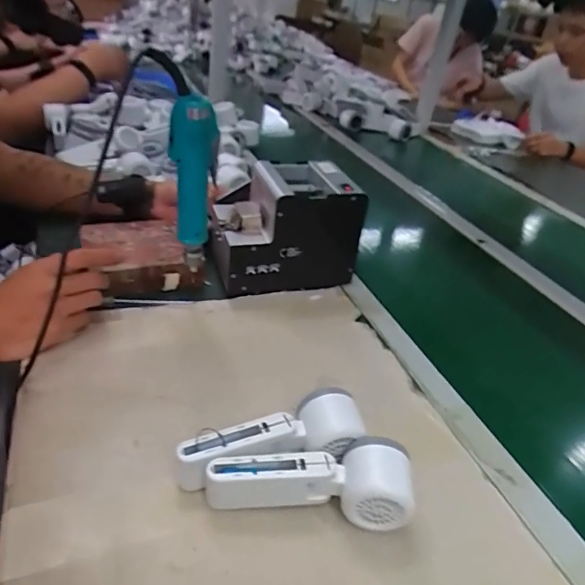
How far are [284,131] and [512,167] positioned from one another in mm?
728

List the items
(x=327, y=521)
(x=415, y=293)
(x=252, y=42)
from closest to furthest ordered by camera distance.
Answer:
(x=327, y=521), (x=415, y=293), (x=252, y=42)

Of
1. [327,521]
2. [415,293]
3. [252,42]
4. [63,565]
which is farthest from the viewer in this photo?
[252,42]

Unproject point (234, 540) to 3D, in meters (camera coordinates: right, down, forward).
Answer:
(-0.045, 0.192, 0.369)

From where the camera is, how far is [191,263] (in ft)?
1.832

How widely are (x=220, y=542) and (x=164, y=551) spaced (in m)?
0.042

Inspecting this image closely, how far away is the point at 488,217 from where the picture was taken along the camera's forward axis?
1.632m

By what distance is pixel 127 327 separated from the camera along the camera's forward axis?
1.799 feet

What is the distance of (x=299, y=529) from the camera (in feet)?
1.258

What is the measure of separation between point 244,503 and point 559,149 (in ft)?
4.562

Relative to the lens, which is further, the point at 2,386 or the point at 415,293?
the point at 415,293

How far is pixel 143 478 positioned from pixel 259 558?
117 millimetres

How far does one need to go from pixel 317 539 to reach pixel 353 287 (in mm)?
357

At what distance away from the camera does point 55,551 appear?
34.0 cm

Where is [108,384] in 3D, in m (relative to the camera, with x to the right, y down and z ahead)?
(-0.184, 0.092, 0.478)

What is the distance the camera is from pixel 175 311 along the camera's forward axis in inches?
23.12

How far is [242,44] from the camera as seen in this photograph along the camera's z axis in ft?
5.285

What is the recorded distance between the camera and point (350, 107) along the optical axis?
1.324m

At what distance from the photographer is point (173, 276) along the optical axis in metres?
0.616

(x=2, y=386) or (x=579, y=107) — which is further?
(x=579, y=107)

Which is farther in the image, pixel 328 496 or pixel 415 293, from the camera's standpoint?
pixel 415 293

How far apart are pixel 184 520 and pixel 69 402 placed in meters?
0.164

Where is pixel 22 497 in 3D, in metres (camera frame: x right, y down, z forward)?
(-0.208, 0.158, 0.369)
